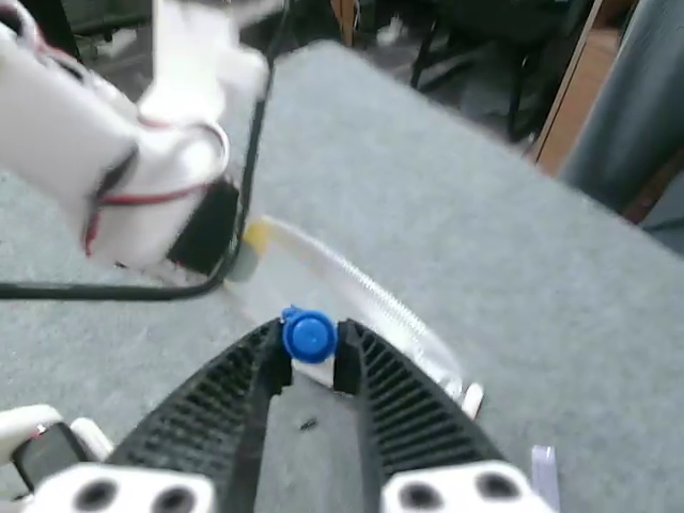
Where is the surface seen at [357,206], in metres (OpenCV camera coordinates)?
(0.008, -0.058, 0.556)

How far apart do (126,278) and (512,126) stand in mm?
1457

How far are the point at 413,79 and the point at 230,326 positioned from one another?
5.159 ft

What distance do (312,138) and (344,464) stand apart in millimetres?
402

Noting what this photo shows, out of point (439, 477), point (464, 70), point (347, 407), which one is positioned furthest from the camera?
point (464, 70)

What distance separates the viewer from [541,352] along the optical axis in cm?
45.1

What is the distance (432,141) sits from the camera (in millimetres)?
627

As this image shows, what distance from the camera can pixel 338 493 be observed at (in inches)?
14.59

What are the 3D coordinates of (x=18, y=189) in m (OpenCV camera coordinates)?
(-0.382, -0.078, 0.556)

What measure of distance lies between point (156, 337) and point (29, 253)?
180 mm

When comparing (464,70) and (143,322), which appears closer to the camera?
(143,322)

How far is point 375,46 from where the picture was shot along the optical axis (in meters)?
2.012

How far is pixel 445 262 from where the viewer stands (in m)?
0.512

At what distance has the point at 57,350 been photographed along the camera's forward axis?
1.429 feet

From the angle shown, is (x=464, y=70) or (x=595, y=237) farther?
(x=464, y=70)

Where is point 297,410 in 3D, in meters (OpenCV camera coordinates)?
(-0.045, 0.130, 0.408)

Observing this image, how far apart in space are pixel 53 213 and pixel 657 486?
0.637 metres

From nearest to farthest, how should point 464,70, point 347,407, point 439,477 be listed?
1. point 439,477
2. point 347,407
3. point 464,70

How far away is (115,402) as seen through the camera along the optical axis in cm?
40.9

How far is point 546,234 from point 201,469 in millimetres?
521

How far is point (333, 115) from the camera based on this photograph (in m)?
0.652

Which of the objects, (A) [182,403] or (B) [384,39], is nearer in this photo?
(A) [182,403]

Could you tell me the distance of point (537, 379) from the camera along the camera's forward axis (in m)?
0.434
